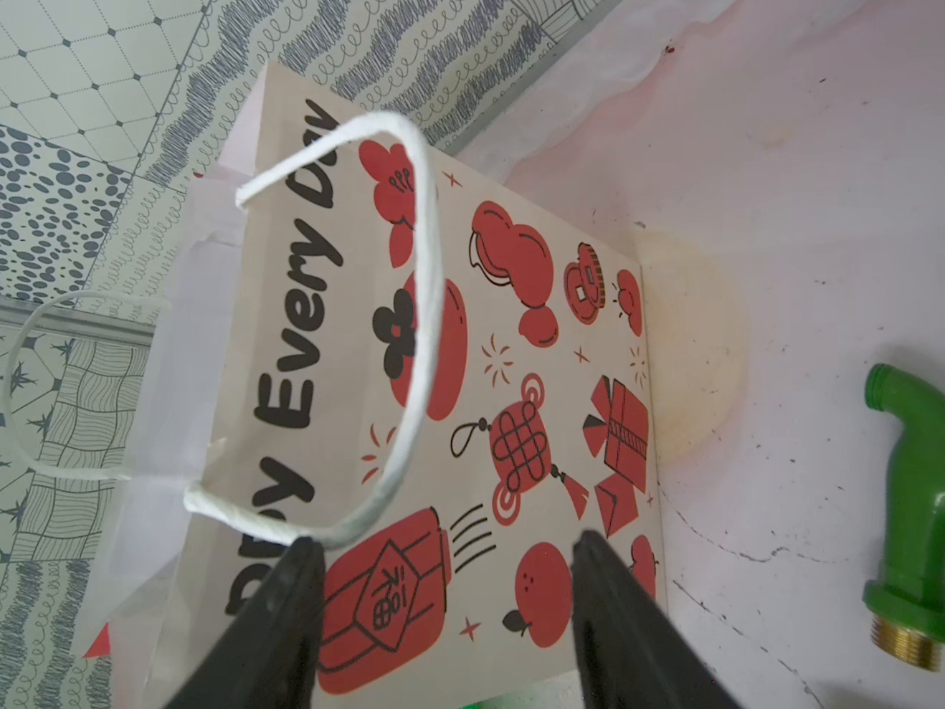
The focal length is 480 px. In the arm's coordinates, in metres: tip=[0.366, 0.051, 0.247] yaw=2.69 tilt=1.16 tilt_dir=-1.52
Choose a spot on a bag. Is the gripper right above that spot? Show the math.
Bag: pixel (449, 593)
Going straight down, the gripper lands at: (797, 555)
Offset right in the picture ≈ -0.065 m
Offset up in the picture ≈ -0.011 m
Picture right, in the arm's axes = (cos(yaw), sin(yaw)) = (cos(2.69), sin(2.69)) = (-0.900, 0.436)
Picture up, in the arm's axes = (-sin(yaw), cos(yaw)) = (-0.436, -0.900)
Move = offset right * picture right + offset up * picture up = -0.065 * (-0.900, 0.436) + (-0.011) * (-0.436, -0.900) = (0.063, -0.018) m
Goal = tip + move = (0.366, 0.051) + (0.063, -0.018) = (0.429, 0.033) m
Length of the move = sqrt(0.063^2 + (-0.018)^2) = 0.066 m
Lined up (within 0.02 m)? 0.066 >= 0.02, so no
